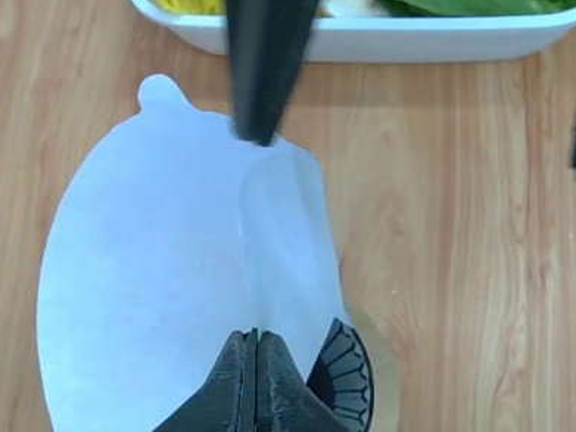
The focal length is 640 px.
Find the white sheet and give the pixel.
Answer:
(143, 283)

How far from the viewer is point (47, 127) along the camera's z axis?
0.540 meters

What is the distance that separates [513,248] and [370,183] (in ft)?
0.369

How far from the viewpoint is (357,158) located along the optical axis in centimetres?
49.5

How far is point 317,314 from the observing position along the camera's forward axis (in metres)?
0.176

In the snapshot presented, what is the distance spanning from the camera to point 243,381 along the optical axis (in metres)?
0.110

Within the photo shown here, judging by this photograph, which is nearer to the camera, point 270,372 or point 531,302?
point 270,372

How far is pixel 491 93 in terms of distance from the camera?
0.497 meters

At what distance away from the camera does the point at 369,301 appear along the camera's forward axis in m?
0.460

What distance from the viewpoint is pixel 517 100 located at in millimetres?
493

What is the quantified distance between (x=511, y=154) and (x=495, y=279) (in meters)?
0.095

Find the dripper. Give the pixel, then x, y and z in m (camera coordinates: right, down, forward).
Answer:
(345, 378), at (0.023, 0.066, 0.255)

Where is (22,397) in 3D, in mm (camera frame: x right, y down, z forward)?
(-204, 139, 470)

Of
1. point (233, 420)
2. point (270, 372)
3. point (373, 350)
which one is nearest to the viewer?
point (233, 420)

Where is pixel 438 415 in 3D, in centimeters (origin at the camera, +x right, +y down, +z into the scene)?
(10.3, 13.6, 43.0)

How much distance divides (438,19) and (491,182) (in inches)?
4.86

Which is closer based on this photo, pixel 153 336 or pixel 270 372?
pixel 270 372

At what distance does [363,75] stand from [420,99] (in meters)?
0.049

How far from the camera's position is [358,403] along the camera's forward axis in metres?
0.254
